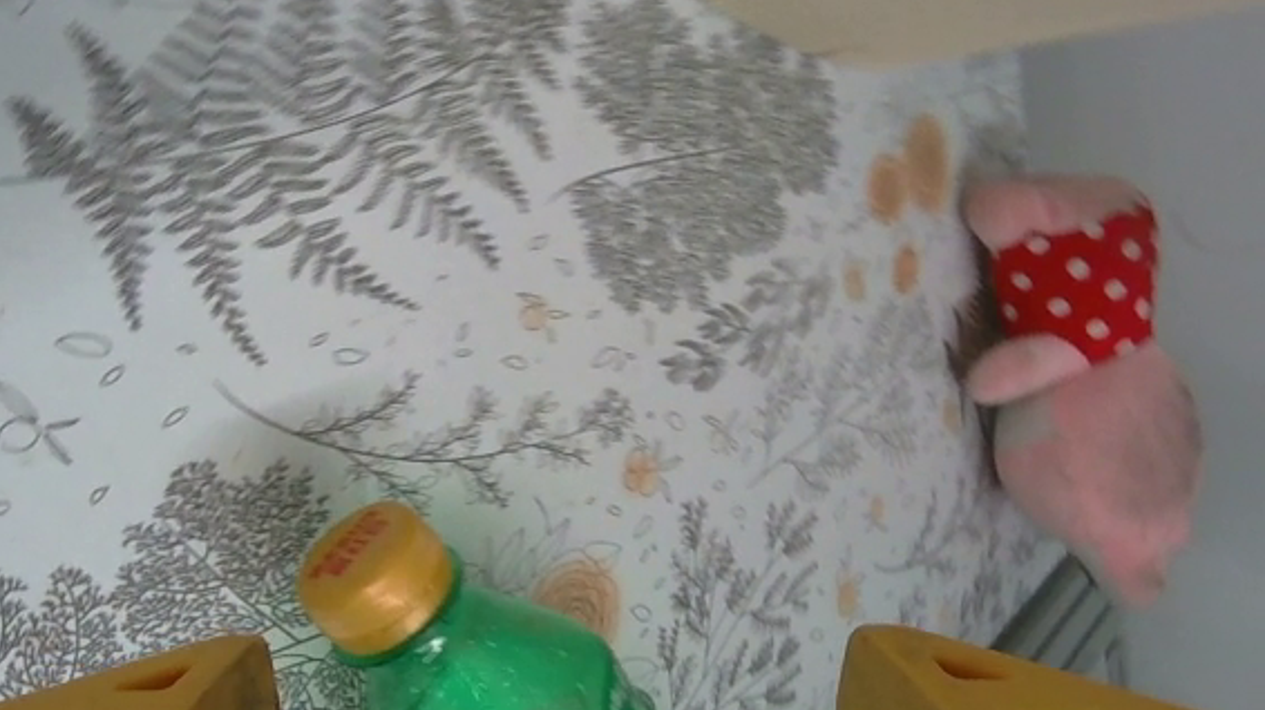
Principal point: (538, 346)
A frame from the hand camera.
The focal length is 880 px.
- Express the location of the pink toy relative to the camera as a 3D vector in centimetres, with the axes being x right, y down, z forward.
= (25.6, 3.8, 40.0)
